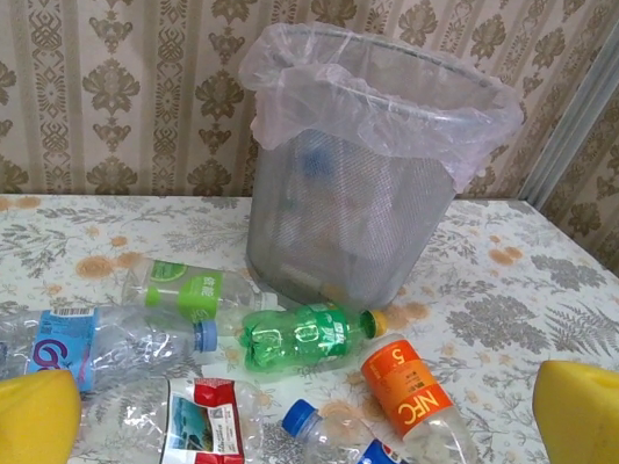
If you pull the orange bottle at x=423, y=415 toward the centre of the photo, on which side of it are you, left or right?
left
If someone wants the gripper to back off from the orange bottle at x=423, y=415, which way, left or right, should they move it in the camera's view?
left
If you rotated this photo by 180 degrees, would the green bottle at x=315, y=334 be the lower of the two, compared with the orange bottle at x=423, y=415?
yes
